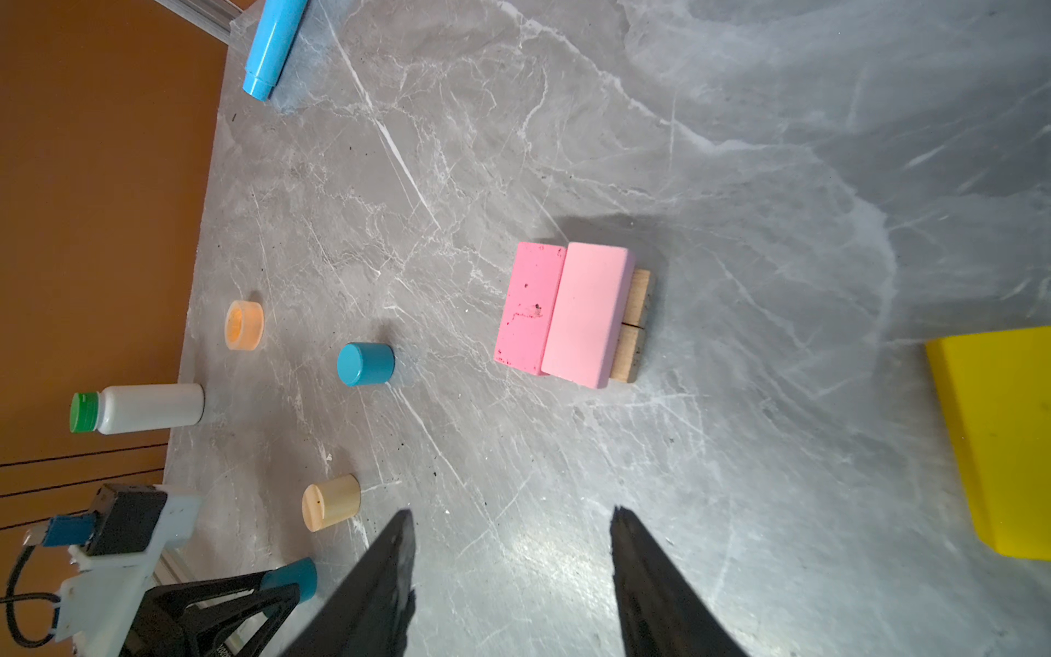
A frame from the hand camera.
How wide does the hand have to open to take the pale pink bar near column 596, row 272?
31 mm

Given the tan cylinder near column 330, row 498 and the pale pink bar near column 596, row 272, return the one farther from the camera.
the tan cylinder

